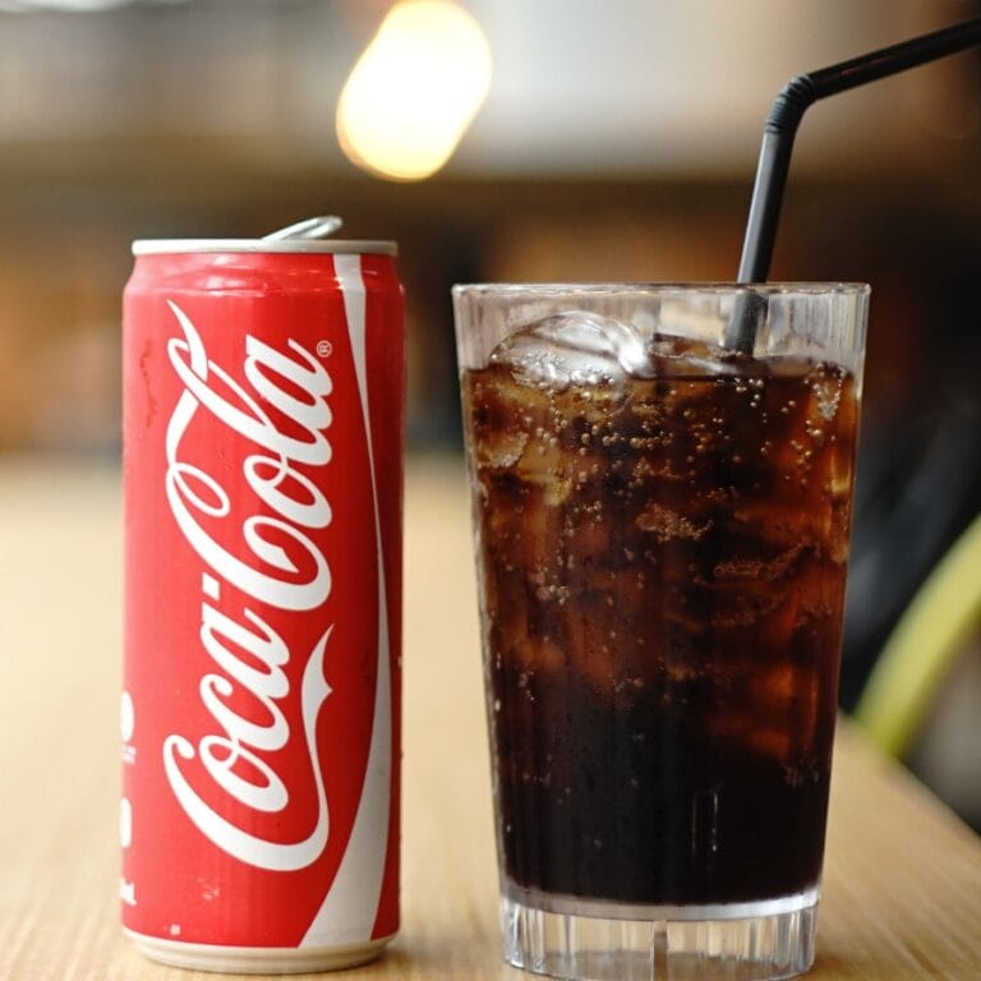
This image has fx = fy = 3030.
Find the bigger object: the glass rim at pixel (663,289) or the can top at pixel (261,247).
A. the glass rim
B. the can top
A.
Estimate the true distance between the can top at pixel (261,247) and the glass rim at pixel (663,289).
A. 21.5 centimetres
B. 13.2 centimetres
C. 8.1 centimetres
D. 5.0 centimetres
C.
